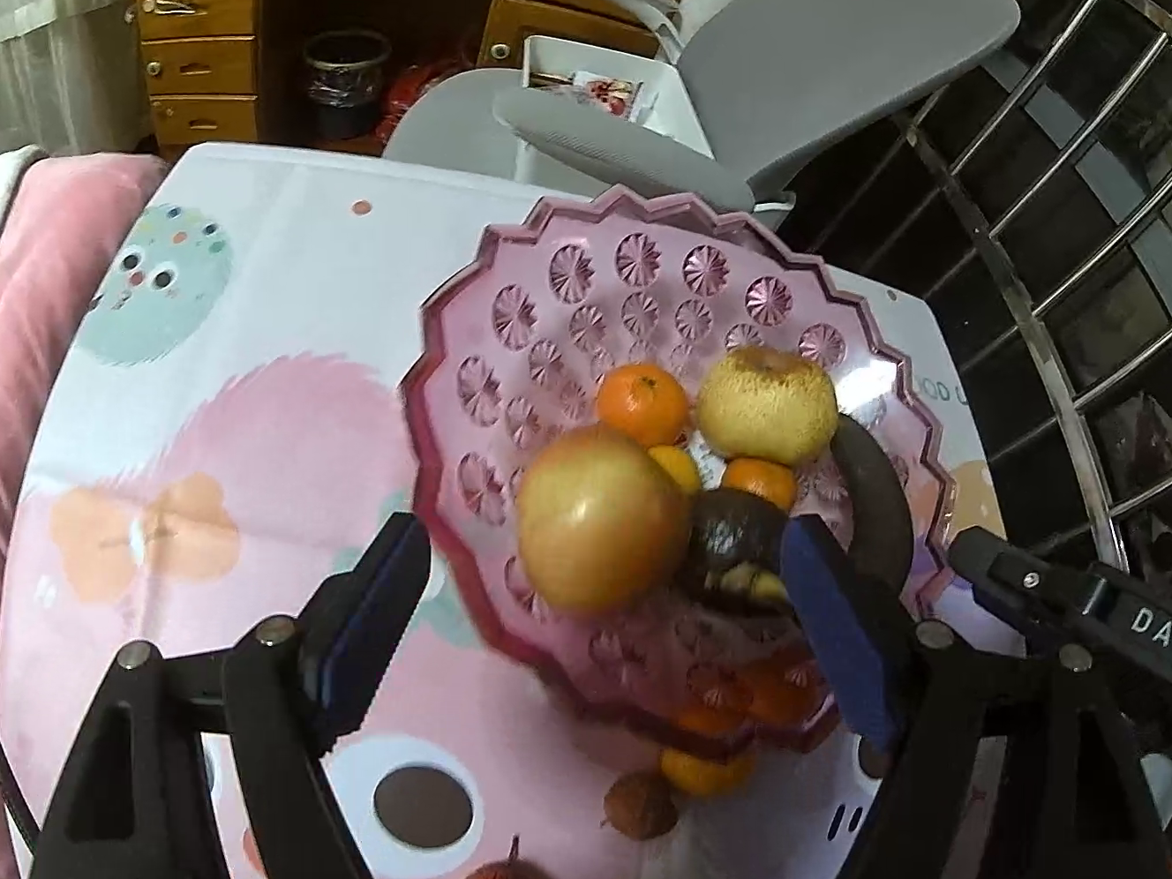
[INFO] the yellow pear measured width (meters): 0.071
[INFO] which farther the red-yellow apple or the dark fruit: dark fruit
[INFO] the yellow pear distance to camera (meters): 0.241
